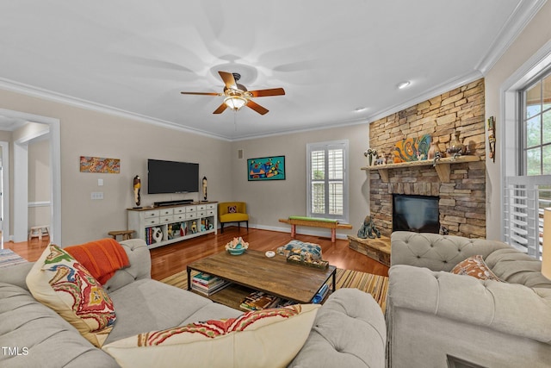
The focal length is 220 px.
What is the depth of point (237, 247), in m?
2.55
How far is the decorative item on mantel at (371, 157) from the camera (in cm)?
414.1
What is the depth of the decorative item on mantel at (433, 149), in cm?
300.0
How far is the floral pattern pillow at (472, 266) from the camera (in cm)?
136.4
